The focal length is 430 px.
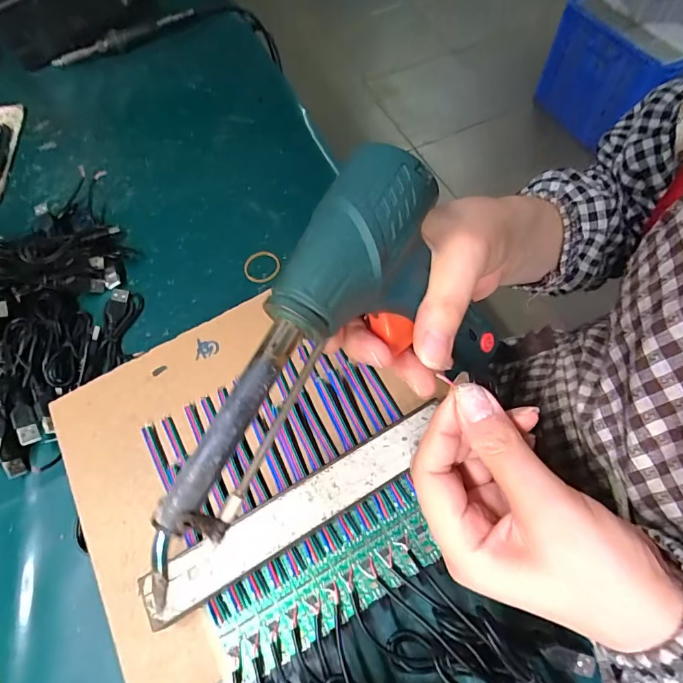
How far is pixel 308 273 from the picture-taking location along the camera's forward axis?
0.165 meters

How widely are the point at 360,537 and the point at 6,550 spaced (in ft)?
0.812

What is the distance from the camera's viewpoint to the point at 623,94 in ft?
4.383

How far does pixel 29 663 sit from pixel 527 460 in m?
0.324

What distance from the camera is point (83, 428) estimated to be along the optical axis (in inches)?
11.59

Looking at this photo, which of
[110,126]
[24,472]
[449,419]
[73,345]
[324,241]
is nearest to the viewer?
[324,241]

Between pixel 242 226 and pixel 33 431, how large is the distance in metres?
0.242

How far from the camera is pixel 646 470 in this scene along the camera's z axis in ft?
0.792

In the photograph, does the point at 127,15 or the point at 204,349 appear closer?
the point at 204,349

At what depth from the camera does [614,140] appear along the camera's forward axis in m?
0.326

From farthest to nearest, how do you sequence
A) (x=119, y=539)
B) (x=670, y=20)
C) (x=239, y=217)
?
(x=670, y=20), (x=239, y=217), (x=119, y=539)

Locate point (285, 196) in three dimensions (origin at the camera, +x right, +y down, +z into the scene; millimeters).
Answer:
(-56, -145, 432)

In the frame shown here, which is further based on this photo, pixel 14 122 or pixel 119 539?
pixel 14 122

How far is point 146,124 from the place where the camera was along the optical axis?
1.636 ft

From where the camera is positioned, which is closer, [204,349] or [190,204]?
[204,349]

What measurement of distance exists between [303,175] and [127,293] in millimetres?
209

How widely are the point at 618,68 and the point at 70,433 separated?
166.4 centimetres

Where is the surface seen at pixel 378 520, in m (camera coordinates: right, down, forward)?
(0.022, 0.106, 0.257)

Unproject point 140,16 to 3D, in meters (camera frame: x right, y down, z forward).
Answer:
(-0.268, -0.435, 0.577)

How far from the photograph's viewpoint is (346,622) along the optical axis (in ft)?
0.770

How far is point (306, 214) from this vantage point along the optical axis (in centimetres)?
42.3

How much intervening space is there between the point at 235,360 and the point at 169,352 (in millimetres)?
52

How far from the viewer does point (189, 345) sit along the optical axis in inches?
12.58
